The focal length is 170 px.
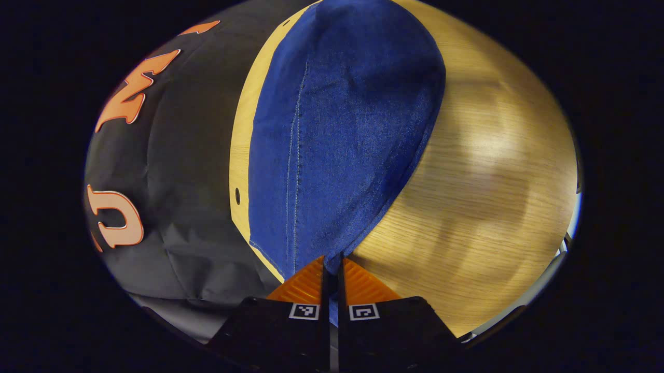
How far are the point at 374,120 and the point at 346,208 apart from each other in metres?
0.077

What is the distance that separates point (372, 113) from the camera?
0.341 feet

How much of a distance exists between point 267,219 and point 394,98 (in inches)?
9.05

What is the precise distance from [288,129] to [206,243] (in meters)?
0.500

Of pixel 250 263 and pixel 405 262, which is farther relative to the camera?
pixel 250 263

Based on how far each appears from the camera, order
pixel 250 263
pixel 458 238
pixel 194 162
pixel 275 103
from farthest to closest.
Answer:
pixel 250 263 → pixel 194 162 → pixel 275 103 → pixel 458 238

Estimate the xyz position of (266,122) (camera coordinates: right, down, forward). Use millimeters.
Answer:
(-97, -116, 217)

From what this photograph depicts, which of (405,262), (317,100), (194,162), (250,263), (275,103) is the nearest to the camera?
(405,262)

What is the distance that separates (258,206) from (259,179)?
5.1 centimetres

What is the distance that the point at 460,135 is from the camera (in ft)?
0.231

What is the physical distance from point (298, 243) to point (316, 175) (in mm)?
93

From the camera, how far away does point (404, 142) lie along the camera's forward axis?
0.095m

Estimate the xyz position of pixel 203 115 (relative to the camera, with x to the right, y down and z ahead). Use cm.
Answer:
(-36.3, -24.1, 31.8)

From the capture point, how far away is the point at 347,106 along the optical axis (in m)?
0.117

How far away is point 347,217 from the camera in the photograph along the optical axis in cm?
12.8

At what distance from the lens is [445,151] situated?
79 mm

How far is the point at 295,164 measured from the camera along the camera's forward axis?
6.60 inches

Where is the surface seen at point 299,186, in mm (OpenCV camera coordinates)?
(-33, -5, 168)

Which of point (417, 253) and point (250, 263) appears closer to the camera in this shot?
point (417, 253)

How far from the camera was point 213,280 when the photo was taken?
38.0 centimetres

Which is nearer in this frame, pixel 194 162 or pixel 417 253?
pixel 417 253

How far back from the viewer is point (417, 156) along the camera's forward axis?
9.2 cm

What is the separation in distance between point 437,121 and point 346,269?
128mm
